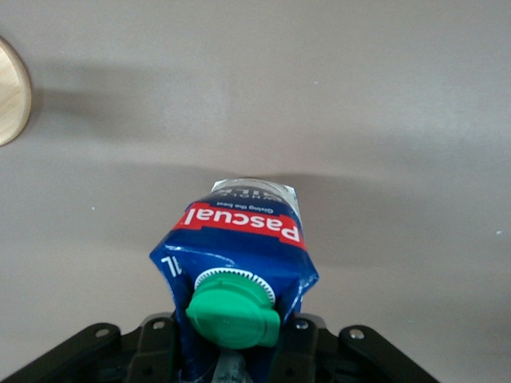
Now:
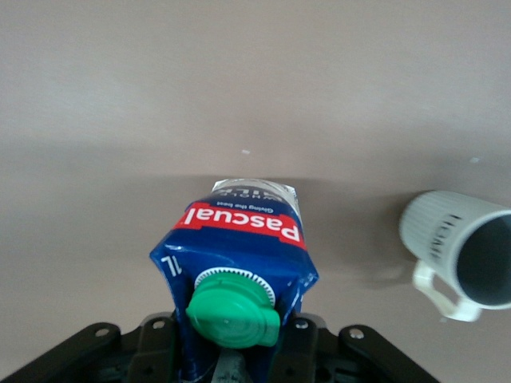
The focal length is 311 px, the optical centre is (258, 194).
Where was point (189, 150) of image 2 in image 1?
[446, 229]
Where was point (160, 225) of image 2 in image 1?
[403, 294]
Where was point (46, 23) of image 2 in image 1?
[334, 111]
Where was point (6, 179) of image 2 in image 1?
hidden
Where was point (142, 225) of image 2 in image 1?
[385, 293]
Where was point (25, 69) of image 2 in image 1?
[305, 150]
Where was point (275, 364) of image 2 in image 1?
on the gripper
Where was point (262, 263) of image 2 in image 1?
moved
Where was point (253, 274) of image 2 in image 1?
moved
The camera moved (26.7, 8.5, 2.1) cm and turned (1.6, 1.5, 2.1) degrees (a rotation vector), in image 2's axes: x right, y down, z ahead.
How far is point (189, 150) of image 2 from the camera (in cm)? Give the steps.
Match in image 1: (446, 229)
Lens distortion: small
Corrected for the turn = (446, 229) rotated by (-1.6, -1.5, -2.1) degrees = (437, 231)
Disparity in x = 437 − 189 = 248 px
Pixels from centre = 437 − 258 = 179 px
Depth = (focal length × move right − pixels from centre × move ahead) ÷ disparity = (311 × 26.7 − 179 × 2.1) ÷ 248 = (8303.7 − 375.9) ÷ 248 = 7927.8 ÷ 248 = 32.0 cm
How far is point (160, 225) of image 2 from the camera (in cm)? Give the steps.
Match in image 1: (403, 294)
Lens distortion: small
Corrected for the turn = (403, 294) rotated by (-1.6, -1.5, -2.1) degrees = (398, 297)
Disparity in x = 398 − 160 = 238 px
Pixels from centre = 398 − 258 = 140 px
Depth = (focal length × move right − pixels from centre × move ahead) ÷ disparity = (311 × 26.7 − 140 × 2.1) ÷ 238 = (8303.7 − 294) ÷ 238 = 8009.7 ÷ 238 = 33.7 cm
